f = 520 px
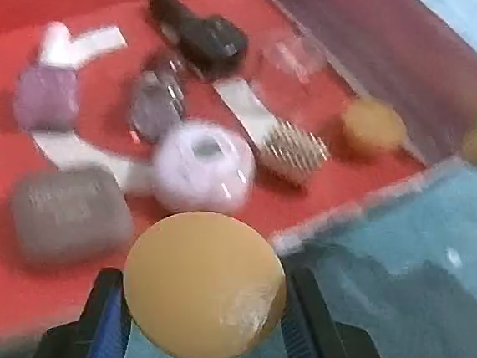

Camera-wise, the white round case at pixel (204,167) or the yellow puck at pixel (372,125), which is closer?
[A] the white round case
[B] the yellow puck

[A] the white round case

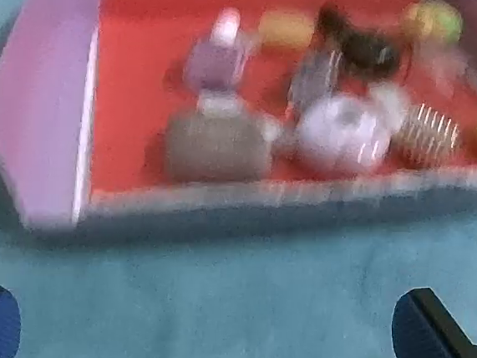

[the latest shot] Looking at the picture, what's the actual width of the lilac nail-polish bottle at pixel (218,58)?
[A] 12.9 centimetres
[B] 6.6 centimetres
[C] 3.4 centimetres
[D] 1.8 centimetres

[C] 3.4 centimetres

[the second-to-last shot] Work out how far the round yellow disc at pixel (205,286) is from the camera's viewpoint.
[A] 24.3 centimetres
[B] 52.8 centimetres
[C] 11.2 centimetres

[C] 11.2 centimetres

